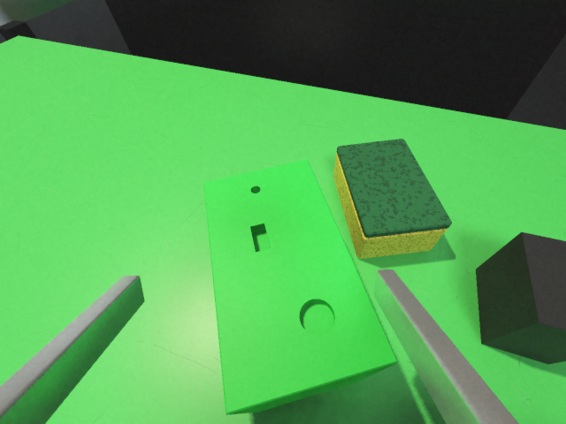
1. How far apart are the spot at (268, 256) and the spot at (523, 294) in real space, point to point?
Around 135 mm
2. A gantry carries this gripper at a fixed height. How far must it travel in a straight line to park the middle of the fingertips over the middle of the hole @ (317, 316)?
Around 23 mm
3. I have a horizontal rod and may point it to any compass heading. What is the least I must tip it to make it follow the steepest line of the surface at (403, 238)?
Around 88 degrees
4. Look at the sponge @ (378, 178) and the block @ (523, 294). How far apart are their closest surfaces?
Around 31 mm
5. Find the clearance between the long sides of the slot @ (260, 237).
Around 7 mm
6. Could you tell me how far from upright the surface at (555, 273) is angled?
Around 90 degrees
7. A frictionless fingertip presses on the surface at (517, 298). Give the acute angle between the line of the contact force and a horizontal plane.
Around 0 degrees
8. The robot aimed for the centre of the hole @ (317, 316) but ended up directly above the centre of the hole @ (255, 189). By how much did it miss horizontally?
Around 74 mm
